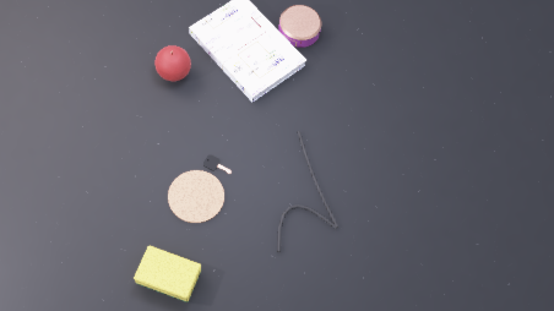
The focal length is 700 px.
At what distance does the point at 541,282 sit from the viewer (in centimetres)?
125.6

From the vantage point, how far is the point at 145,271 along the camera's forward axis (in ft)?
3.86

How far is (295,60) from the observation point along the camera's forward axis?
1389 millimetres

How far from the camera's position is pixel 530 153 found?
1.37 metres

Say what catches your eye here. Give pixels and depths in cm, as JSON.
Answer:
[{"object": "coaster", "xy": [196, 196], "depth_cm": 127.1}, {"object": "sponge", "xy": [168, 273], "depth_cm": 117.8}, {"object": "can", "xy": [300, 26], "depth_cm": 140.7}]

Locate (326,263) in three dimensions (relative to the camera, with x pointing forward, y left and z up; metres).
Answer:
(1.240, -0.089, -0.193)

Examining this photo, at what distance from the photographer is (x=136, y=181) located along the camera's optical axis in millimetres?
1278

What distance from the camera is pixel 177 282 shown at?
1.17 meters

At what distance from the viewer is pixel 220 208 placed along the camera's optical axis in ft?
4.15

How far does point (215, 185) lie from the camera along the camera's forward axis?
1283 millimetres
